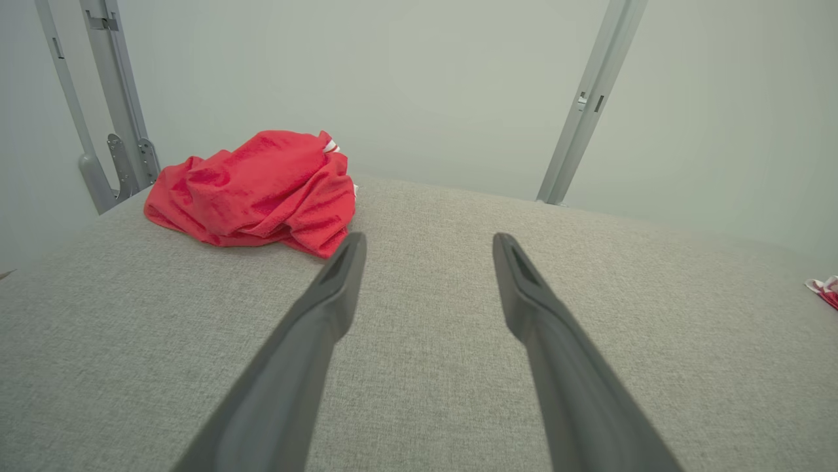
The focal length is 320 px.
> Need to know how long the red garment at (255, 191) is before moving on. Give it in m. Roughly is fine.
0.20 m
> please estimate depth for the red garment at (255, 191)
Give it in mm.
264 mm
